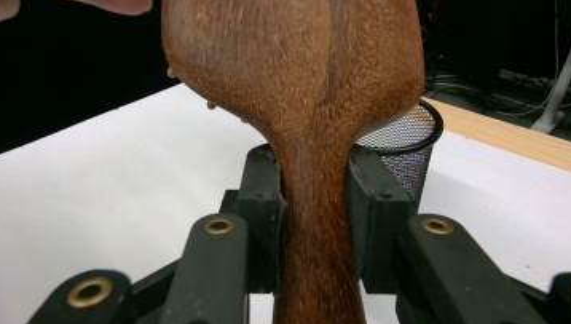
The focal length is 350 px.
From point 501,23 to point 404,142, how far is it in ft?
5.180

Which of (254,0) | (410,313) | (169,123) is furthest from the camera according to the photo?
(169,123)

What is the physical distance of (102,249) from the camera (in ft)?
0.971

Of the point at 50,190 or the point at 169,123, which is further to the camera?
the point at 169,123

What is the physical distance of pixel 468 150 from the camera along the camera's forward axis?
0.375m

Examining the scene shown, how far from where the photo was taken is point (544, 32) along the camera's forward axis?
1.581m

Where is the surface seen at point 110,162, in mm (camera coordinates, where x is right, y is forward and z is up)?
(-202, 396, 0)

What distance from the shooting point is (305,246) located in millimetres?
86

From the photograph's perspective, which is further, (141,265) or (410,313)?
(141,265)

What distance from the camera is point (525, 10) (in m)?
1.612

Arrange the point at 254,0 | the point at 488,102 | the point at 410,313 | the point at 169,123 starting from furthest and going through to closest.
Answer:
the point at 488,102
the point at 169,123
the point at 254,0
the point at 410,313

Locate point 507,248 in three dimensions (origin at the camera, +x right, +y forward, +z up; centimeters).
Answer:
(17.3, 27.3, -6.7)

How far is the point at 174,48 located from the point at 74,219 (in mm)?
301

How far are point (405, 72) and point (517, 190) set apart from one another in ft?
0.969

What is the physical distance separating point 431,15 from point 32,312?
6.942 ft

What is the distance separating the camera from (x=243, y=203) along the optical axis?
0.246 ft

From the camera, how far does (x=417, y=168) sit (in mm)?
240

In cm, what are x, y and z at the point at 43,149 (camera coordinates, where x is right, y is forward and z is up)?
(-30.4, 42.8, 1.6)

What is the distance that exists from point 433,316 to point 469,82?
6.429 ft

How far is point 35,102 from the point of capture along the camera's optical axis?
0.642 meters

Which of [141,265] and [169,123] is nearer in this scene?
[141,265]

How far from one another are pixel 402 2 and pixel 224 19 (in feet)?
0.159

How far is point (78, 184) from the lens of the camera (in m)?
0.368
